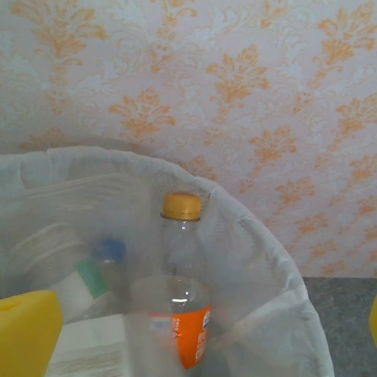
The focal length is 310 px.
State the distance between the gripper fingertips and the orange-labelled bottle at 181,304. roughly 15.5 centimeters
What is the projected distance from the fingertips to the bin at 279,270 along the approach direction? roughly 11.4 centimeters
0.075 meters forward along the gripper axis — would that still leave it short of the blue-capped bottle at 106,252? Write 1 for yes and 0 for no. 1
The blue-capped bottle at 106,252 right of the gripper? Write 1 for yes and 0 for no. 0
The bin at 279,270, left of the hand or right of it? right
